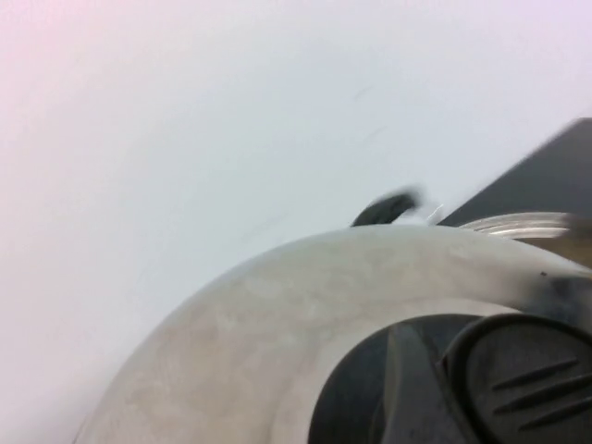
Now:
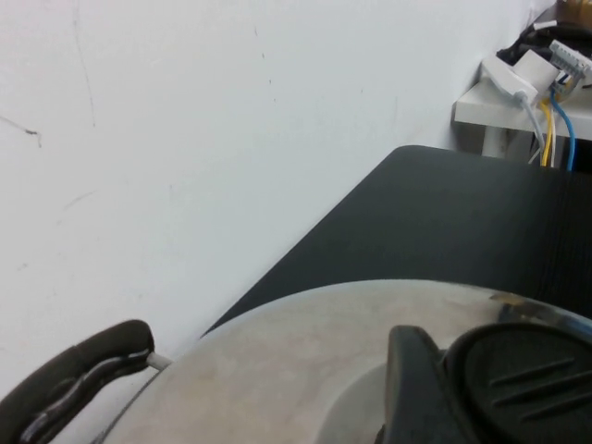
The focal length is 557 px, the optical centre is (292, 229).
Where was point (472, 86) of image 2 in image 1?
out of view
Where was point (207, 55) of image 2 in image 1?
[428, 54]
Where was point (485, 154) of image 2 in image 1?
out of view
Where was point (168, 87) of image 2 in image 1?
[404, 77]
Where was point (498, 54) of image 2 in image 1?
out of view
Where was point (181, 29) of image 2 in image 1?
[415, 39]
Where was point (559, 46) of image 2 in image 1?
out of view
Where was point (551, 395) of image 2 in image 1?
on the gripper
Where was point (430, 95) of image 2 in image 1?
out of view
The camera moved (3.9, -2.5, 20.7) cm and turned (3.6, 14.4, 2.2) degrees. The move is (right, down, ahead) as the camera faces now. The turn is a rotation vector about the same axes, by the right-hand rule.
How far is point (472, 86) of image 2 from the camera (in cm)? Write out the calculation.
Same point in image 1: out of view, so can't triangulate
Depth ~ 91.1 cm
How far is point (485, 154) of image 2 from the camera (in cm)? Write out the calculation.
Same point in image 1: out of view, so can't triangulate
Depth ~ 91.7 cm
